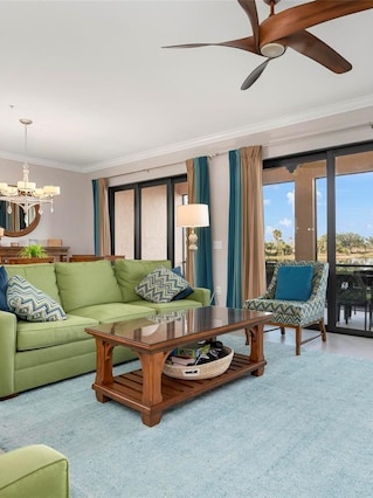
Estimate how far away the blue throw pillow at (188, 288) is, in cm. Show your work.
Endpoints: (179, 266), (180, 299)
Real span ≈ 37.0 cm
Span in the image = √((180 - 179)² + (299 - 266)²) = 33 px
Focal length ≈ 380 px
Depth = focal length × real span / span in the image = 380 × 37.0 / 33 = 426.1 cm
